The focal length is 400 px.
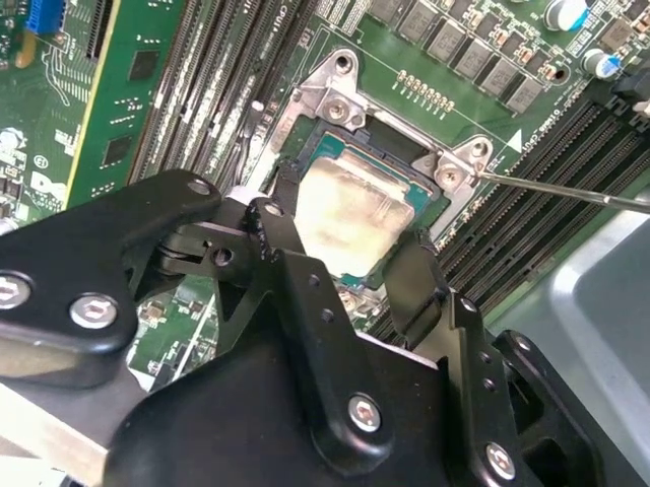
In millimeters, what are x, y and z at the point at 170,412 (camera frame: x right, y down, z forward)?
(-21, 23, 55)

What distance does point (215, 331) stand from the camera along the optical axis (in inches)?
7.83

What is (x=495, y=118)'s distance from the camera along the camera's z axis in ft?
0.44

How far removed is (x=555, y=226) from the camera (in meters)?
0.16

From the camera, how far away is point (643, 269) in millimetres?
141

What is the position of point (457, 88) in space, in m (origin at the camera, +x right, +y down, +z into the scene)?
(0.044, -0.050, 0.131)

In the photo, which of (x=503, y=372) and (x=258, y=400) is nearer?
(x=258, y=400)

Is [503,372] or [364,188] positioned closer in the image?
[503,372]

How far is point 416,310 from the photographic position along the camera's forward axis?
12.3 cm

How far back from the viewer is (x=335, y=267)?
0.535 ft

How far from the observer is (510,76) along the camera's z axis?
0.409 feet

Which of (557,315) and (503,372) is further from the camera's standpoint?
(557,315)

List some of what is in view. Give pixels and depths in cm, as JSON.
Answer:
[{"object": "thin locking lever", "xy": [569, 192], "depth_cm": 10.4}, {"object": "cpu", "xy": [349, 202], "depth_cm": 14.7}]

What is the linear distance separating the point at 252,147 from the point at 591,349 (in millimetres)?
141

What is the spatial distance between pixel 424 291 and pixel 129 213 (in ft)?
0.28

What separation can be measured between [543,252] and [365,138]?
0.290 feet

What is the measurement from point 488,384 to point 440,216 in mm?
81

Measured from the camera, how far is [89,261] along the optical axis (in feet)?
0.22
